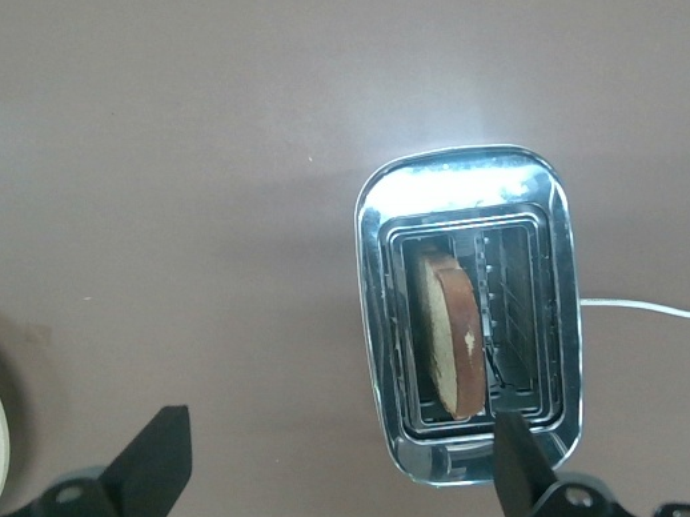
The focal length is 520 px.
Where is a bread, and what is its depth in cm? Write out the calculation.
Location: (448, 301)
Endpoints: (441, 253), (465, 417)
Size in the image = sqrt((465 - 441)^2 + (417 - 253)^2) = 166 px
Actual size ≈ 11.1 cm
Depth = focal length * actual size / size in the image = 520 * 11.1 / 166 = 34.8 cm
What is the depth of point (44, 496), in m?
0.104
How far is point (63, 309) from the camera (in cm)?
57.3
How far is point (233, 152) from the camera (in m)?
0.545
